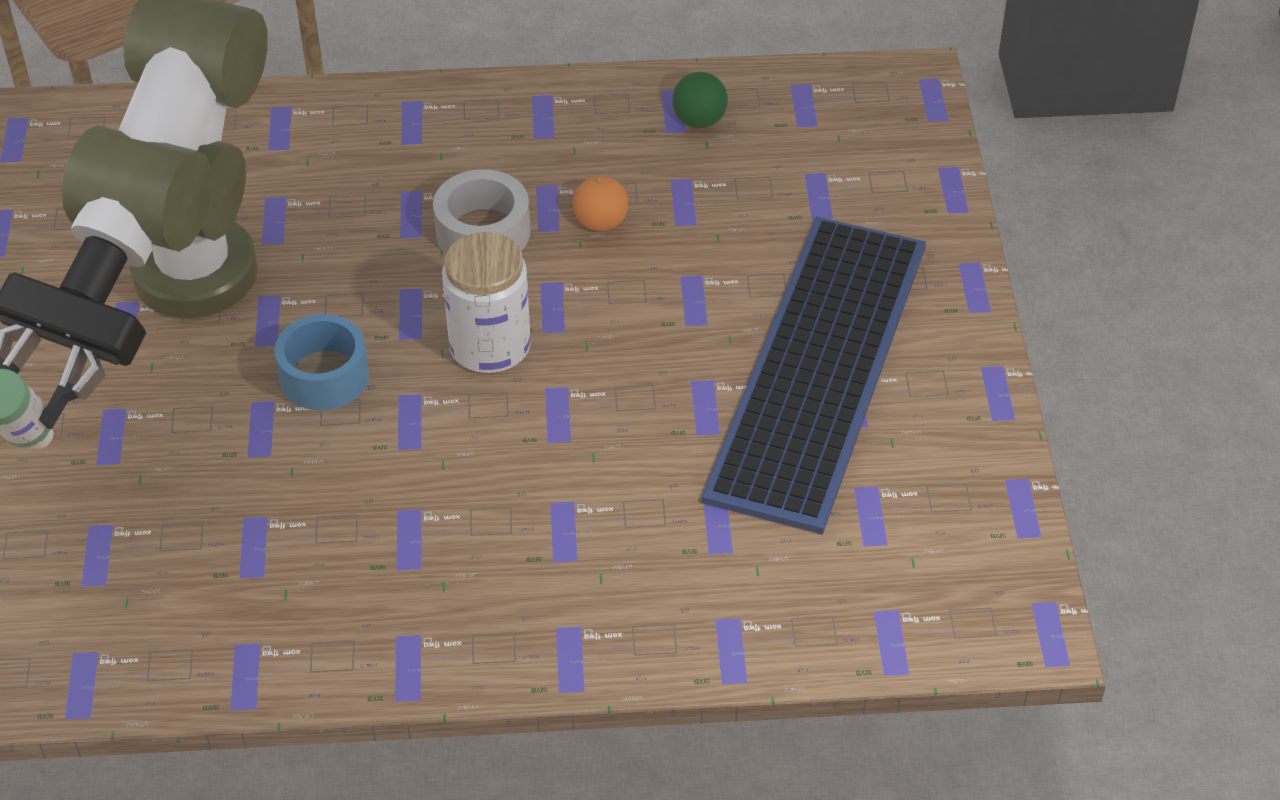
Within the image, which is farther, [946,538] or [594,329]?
[594,329]

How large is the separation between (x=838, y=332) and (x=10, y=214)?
0.968 metres

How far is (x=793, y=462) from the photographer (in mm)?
2356

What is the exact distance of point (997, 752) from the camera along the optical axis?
3.127 m

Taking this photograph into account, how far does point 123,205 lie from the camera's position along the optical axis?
7.492ft

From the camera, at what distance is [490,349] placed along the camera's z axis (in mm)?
2426

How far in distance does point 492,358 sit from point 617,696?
437 mm

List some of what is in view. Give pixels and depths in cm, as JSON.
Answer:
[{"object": "ball", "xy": [700, 99], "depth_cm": 266.9}, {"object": "bottle", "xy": [21, 413], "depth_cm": 220.3}]

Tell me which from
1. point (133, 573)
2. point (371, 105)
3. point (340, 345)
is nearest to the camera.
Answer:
point (133, 573)

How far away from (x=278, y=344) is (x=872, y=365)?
25.15 inches

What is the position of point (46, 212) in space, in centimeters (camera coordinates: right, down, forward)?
(-68.8, -21.7, 262.8)

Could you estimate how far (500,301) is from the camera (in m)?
2.376

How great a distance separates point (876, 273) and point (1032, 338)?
1.158 m

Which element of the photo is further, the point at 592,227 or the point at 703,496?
the point at 592,227

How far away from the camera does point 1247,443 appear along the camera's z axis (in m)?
3.489

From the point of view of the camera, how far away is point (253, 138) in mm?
2709

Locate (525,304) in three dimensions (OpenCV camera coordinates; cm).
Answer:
(-12.2, -10.2, 241.8)

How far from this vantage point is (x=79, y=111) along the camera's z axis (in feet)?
8.996
